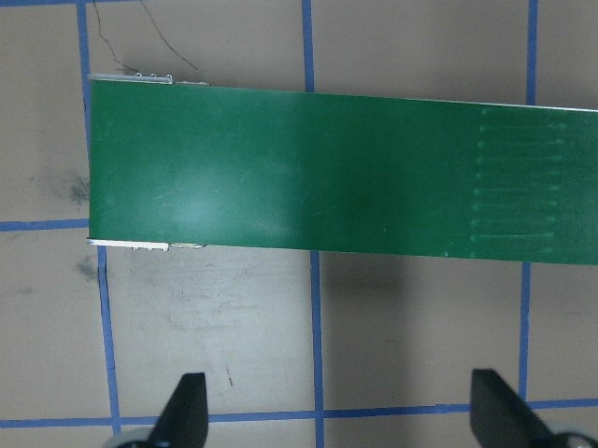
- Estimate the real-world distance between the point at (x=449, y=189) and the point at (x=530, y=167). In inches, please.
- I get 3.2 in.
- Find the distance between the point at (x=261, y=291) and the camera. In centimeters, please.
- 50.0 cm or so.
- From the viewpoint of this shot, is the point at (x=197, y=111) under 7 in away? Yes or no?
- No.
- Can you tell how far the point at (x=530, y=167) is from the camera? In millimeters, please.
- 417 mm or so.
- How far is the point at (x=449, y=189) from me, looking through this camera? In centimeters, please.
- 41.7 cm from the camera.
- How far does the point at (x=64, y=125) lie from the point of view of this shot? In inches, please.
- Depth: 18.9 in.
